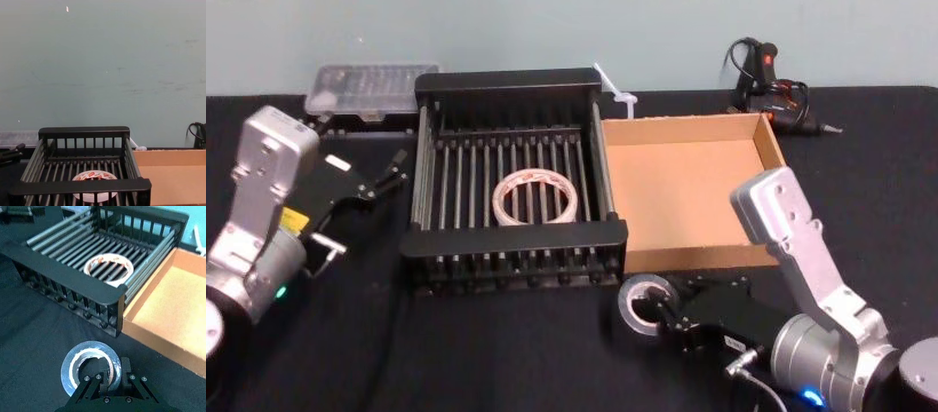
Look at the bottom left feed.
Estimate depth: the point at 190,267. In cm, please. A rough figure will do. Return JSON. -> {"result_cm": 33}
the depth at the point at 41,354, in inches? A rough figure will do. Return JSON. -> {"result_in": 9}
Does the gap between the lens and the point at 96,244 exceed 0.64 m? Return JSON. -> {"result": false}
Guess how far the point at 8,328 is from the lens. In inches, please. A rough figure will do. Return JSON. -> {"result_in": 11}
